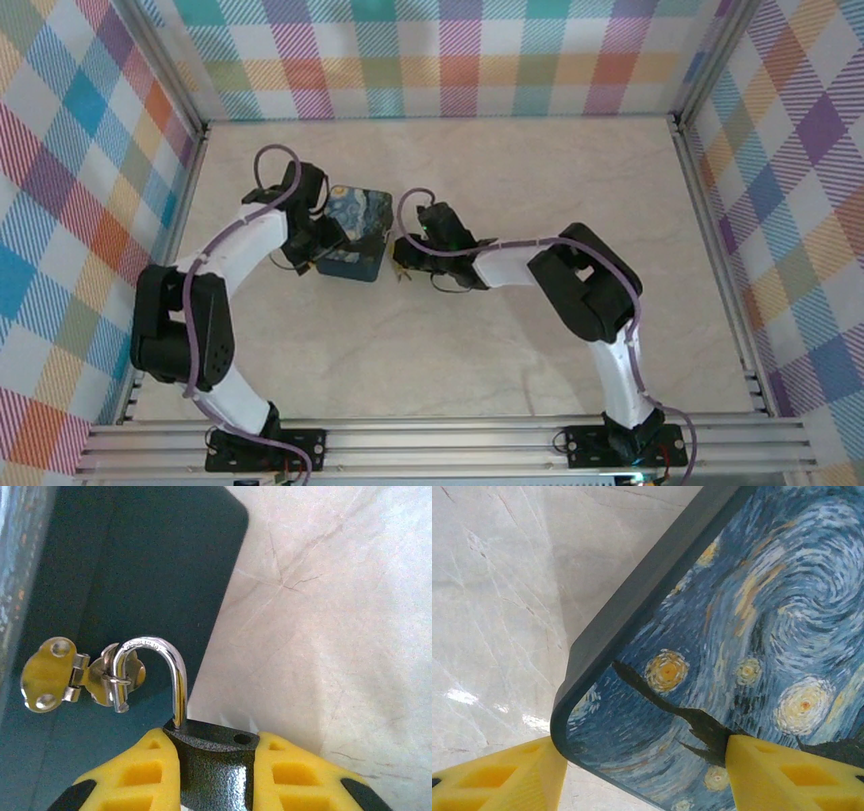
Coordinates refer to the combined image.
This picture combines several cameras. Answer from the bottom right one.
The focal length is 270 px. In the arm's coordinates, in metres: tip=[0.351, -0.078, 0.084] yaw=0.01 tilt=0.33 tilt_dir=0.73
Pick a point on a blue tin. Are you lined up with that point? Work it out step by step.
Blue tin: pixel (736, 621)
Spot straight below the gripper: (646, 749)
Error right in the picture ≈ 0.024 m
Error up in the picture ≈ 0.046 m
Picture right, in the arm's axes = (cos(yaw), sin(yaw)) = (cos(0.01), sin(0.01)) = (1.000, 0.010)
Picture up, in the arm's axes = (-sin(yaw), cos(yaw)) = (-0.010, 1.000)
Move = error right × picture right + error up × picture up = 0.024 × (1.000, 0.010) + 0.046 × (-0.010, 1.000) = (0.024, 0.046) m
Target = tip + move = (0.351, -0.078) + (0.024, 0.046) = (0.375, -0.032) m
Length of the move = √(0.024² + 0.046²) = 0.052 m
Lined up (within 0.02 m)? 0.052 ≥ 0.02, so no
